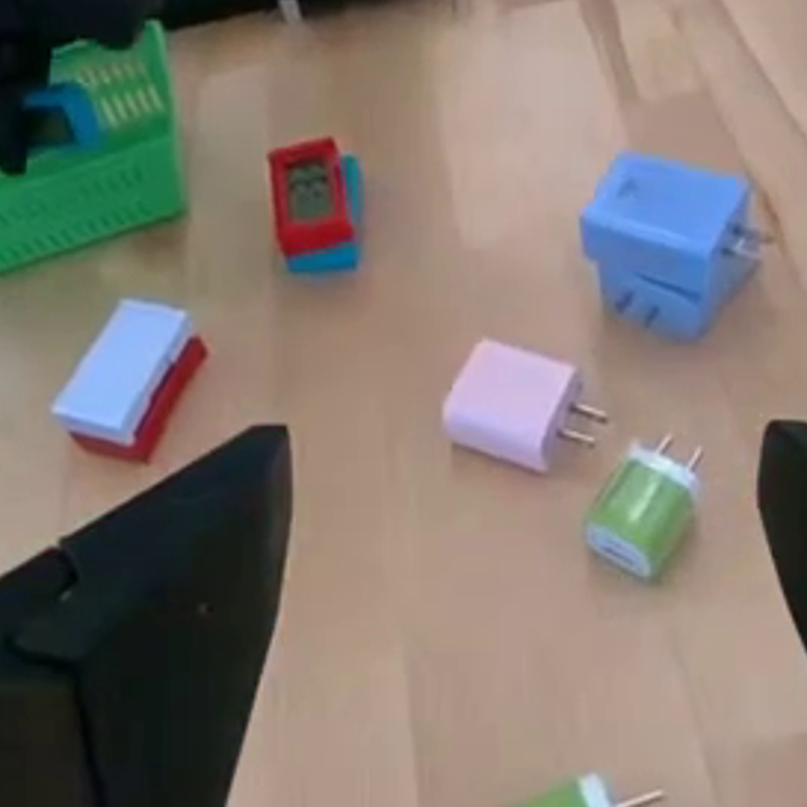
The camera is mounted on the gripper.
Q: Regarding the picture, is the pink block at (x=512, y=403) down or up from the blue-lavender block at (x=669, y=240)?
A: Down.
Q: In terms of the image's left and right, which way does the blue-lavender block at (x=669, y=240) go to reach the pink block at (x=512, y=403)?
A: Left.
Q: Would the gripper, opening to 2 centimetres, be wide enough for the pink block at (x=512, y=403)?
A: No.
